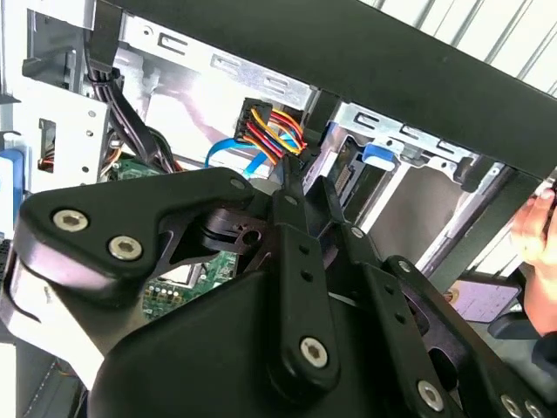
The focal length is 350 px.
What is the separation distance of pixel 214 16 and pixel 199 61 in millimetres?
19

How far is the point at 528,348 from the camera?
75.5 cm

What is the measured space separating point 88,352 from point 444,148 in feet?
0.559

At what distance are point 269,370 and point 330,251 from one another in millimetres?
69

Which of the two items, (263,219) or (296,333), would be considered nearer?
(296,333)

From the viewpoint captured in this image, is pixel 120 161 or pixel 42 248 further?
pixel 120 161

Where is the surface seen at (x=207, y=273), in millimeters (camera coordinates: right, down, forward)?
(-83, 76, 409)

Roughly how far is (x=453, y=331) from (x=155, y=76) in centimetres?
24.1

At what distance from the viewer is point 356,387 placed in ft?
0.237

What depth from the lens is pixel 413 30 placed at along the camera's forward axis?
13.7 cm

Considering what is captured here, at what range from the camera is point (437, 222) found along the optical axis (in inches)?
9.42

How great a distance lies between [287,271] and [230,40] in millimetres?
100

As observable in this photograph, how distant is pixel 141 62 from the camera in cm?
24.0

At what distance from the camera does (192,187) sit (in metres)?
0.101

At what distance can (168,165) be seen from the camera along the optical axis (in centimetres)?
26.8

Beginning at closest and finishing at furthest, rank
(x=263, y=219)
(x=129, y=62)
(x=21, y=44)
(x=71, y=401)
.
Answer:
(x=263, y=219) < (x=21, y=44) < (x=129, y=62) < (x=71, y=401)

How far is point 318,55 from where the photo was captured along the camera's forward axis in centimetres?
14.1

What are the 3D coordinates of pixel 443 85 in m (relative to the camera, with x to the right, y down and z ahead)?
(0.072, -0.054, 0.150)

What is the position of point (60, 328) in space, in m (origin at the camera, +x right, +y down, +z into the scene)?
(-0.045, 0.025, 0.071)

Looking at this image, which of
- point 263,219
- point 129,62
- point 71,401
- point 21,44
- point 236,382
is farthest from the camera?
point 71,401

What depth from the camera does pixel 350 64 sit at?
0.470 ft

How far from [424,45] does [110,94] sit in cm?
15.6

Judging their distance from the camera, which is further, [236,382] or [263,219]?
[263,219]
